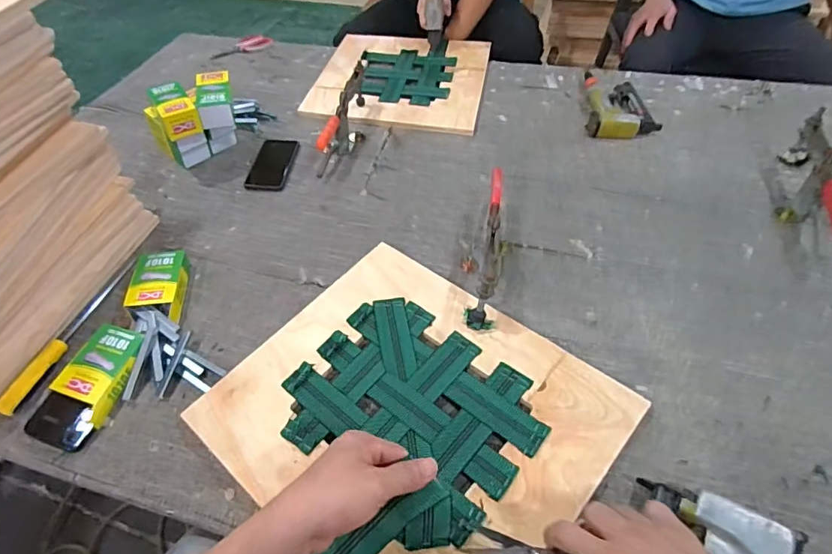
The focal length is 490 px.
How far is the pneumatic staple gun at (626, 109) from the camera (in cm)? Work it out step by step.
Opposite edges: (585, 124), (661, 124)
True size ≈ 16.6 cm
Size in the image = 661 − 585 = 76 px
Distance = focal length × true size ÷ size in the image = 490 × 16.6 ÷ 76 = 107.0 cm
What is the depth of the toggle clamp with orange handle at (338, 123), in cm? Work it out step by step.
Opposite edges: (361, 58), (317, 177)
True size ≈ 26.6 cm
Size in the image = √((361 − 317)² + (177 − 58)²) = 127 px
Distance = focal length × true size ÷ size in the image = 490 × 26.6 ÷ 127 = 102.6 cm
